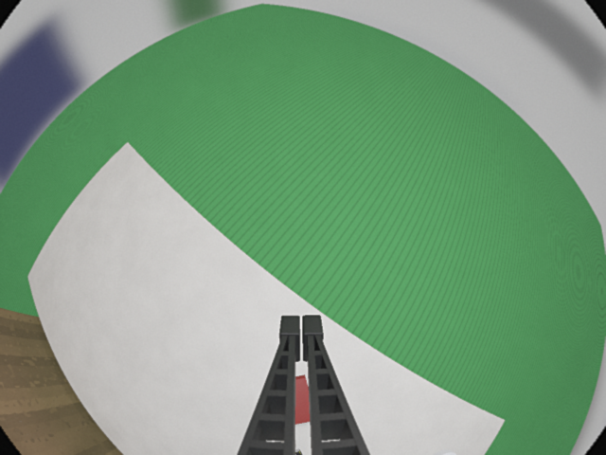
<question>Hey, which is nearer the camera, the block at pixel (301, 400) or the spot at pixel (246, 57)?
A. the block at pixel (301, 400) B. the spot at pixel (246, 57)</question>
<answer>A</answer>
<question>Does the gap between the lens and the spot at pixel (410, 340) exceed 500 millimeters?
A. Yes B. No</question>
<answer>A</answer>
<question>Which is the far one, the spot at pixel (212, 362) or the spot at pixel (84, 153)?
A. the spot at pixel (212, 362) B. the spot at pixel (84, 153)</question>
<answer>B</answer>
<question>i need the depth for the spot at pixel (410, 202)
A. 609 millimeters B. 1255 millimeters</question>
<answer>B</answer>
